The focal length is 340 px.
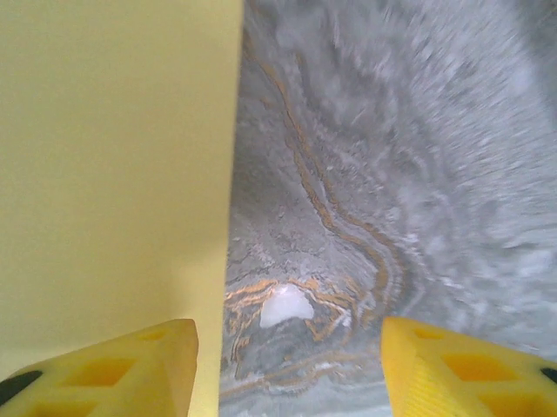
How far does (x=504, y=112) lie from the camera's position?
135 mm

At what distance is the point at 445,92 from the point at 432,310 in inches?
3.76

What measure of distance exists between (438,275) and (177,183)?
0.117 meters

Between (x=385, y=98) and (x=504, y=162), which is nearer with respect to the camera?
(x=385, y=98)

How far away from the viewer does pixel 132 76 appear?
90 mm

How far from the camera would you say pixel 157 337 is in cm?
7.9

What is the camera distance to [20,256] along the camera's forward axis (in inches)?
3.70

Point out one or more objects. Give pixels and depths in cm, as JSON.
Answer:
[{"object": "paper", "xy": [114, 174], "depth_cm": 9.5}]

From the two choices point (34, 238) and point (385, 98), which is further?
point (385, 98)

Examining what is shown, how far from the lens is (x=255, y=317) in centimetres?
12.5

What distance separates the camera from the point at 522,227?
0.159 m

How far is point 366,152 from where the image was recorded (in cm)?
12.0

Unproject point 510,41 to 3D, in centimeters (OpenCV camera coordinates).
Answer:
(8.5, -6.3, 12.6)

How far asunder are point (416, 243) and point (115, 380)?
116mm

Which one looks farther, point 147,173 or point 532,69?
point 532,69

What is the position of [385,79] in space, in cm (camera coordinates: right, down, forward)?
(3.4, -4.4, 11.4)

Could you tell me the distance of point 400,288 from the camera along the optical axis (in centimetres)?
14.5

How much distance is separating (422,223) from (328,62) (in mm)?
74
